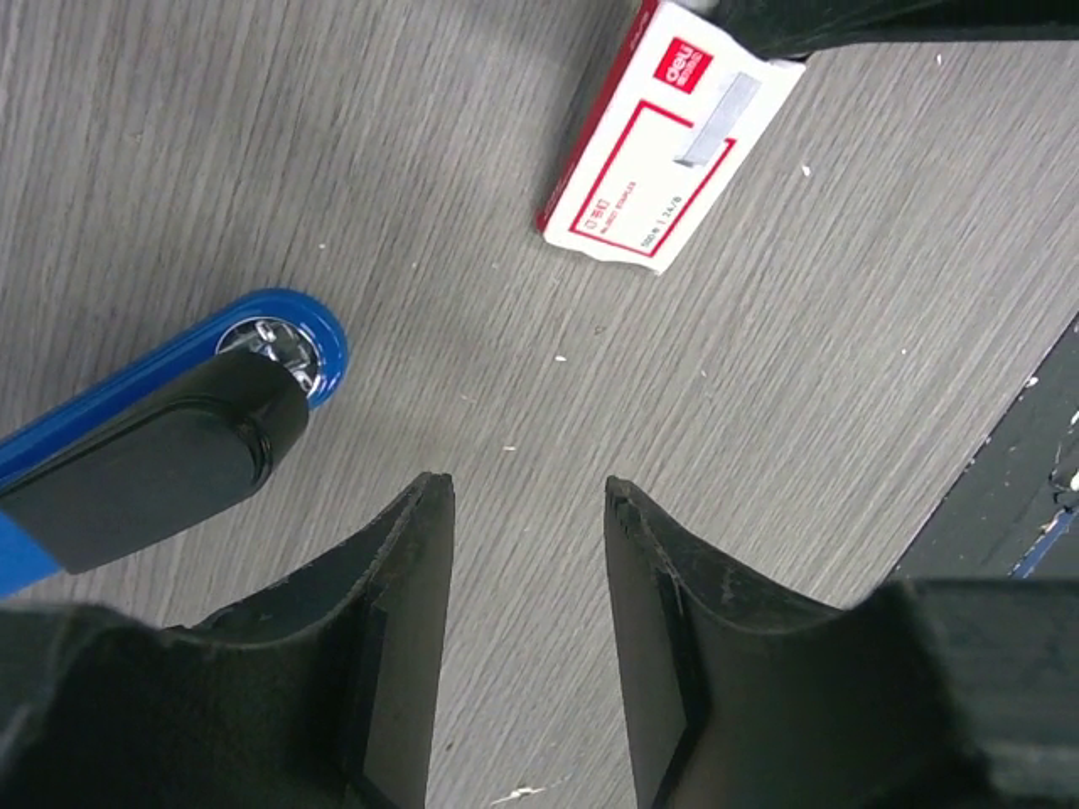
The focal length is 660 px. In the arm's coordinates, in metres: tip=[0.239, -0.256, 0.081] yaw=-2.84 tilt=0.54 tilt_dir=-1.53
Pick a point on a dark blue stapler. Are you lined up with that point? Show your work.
Dark blue stapler: at (169, 432)
Spot straight below the gripper: (495, 392)
Gap right in the image: about -0.072 m
Gap up in the image: about 0.017 m (measured in the arm's xy plane; from this camera angle, the point appears below the landing spot)
Image right, in the arm's axes = (cos(yaw), sin(yaw)) = (cos(-2.84), sin(-2.84)) = (-0.955, -0.297)
Image up, in the arm's axes = (-sin(yaw), cos(yaw)) = (0.297, -0.955)
Move = gap right * image right + gap up * image up = -0.072 * (-0.955, -0.297) + 0.017 * (0.297, -0.955) = (0.074, 0.005) m
New position = tip + move = (0.239, -0.256) + (0.074, 0.005) = (0.313, -0.251) m
Length of the move = sqrt(0.074^2 + 0.005^2) = 0.074 m
Lined up (within 0.02 m)? 0.074 >= 0.02, so no
